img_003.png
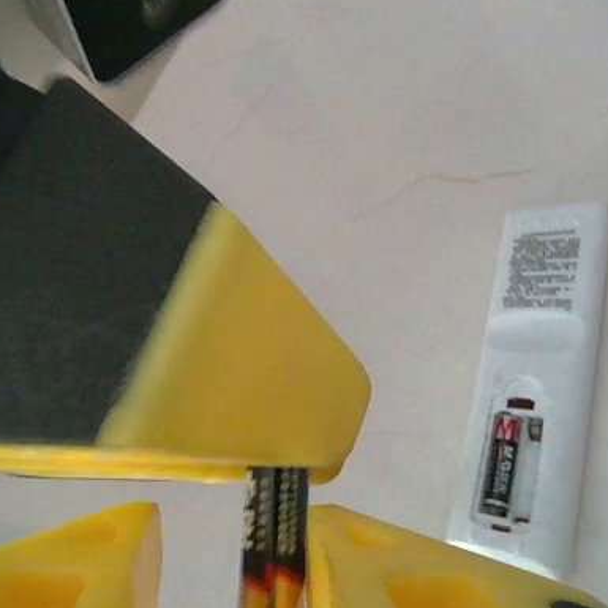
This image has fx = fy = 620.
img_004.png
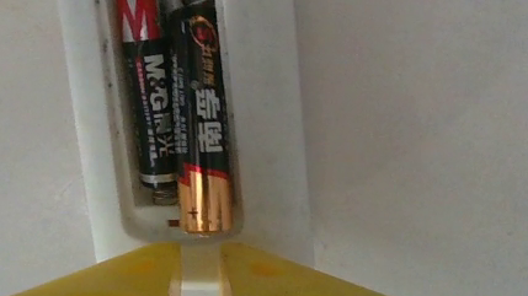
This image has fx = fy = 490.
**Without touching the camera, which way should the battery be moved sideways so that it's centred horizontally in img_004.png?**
right

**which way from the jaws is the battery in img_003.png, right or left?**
right

